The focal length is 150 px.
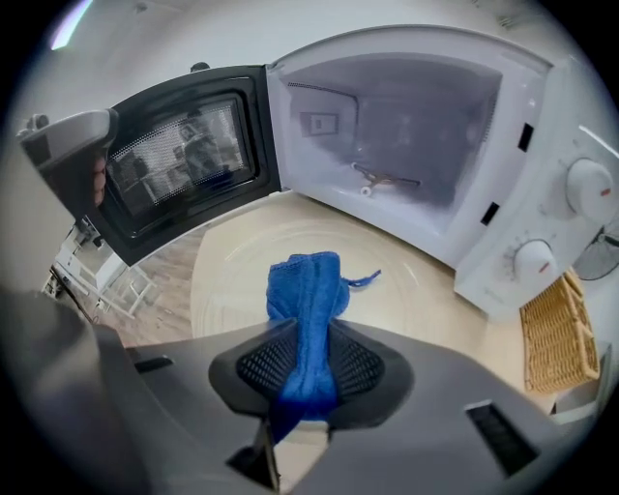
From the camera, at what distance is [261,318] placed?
13.8 centimetres

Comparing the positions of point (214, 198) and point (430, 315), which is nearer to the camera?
point (430, 315)

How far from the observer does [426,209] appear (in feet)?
0.616

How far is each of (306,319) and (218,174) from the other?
0.882 feet

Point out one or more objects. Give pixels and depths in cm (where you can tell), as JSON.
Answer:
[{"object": "glass turntable plate", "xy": [232, 281]}, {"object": "blue cloth", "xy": [308, 289], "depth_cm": 11.3}]

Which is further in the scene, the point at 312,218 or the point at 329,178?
the point at 329,178

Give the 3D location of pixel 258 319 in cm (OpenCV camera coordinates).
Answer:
(-5.5, 7.5, 13.7)

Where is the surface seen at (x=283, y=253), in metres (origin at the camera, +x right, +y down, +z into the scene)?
(-0.038, 0.008, 0.196)

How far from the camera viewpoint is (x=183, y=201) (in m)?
0.199

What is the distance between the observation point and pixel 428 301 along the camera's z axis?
13.7cm

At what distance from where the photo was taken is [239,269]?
7.13 inches

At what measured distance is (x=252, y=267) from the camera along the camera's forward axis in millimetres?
182

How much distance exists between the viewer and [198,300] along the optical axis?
0.494 feet

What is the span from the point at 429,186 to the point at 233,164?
39.9 centimetres

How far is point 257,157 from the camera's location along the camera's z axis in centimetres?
22.9

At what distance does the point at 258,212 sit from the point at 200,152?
0.148m

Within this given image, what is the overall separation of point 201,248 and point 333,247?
21.4 cm

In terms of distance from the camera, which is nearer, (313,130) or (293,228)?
(293,228)
